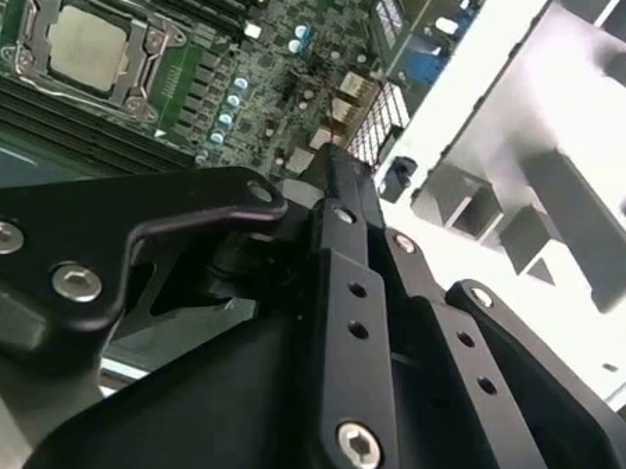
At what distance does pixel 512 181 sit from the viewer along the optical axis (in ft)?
1.28

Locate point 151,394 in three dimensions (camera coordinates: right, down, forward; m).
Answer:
(-0.020, 0.020, 0.069)

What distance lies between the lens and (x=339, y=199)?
0.443ft

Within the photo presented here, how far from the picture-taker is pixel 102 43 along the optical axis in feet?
1.05

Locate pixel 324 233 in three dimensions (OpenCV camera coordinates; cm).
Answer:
(0.2, 0.0, 11.2)

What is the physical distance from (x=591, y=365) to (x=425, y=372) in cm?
48.4

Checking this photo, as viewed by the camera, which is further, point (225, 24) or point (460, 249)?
point (460, 249)

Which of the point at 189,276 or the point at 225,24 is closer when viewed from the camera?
the point at 189,276

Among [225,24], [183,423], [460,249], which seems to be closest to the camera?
[183,423]

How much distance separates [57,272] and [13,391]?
0.02 m

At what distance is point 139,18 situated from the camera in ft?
1.03

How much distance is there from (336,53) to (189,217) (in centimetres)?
24.5

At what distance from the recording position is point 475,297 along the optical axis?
122mm

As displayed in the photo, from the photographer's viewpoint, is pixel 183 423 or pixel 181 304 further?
pixel 181 304

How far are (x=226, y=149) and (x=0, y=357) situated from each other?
306 mm

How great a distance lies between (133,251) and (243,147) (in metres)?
0.29

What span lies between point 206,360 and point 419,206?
34.5cm

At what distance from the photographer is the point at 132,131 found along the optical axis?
0.36 metres

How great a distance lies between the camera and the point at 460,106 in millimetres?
189

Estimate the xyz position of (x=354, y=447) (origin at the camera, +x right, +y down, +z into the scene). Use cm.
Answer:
(0.5, 2.5, 6.7)

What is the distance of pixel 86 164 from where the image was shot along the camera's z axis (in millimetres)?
373

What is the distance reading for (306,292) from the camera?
0.10 meters

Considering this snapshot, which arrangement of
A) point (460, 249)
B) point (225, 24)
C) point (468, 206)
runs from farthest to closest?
1. point (460, 249)
2. point (468, 206)
3. point (225, 24)
